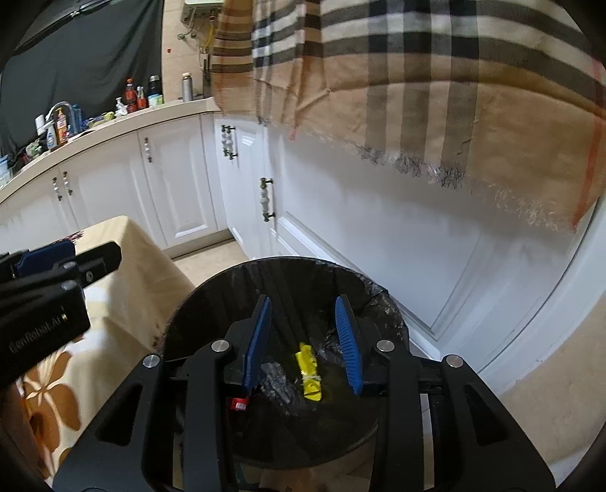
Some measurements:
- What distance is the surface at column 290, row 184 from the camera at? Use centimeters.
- approximately 48.2 centimeters
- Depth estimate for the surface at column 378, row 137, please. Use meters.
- approximately 0.195 meters
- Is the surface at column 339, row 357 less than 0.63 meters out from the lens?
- yep
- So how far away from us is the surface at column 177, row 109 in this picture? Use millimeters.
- approximately 771 millimeters
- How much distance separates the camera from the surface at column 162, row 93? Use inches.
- approximately 42.3 inches
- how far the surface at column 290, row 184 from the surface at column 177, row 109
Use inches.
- approximately 29.5 inches
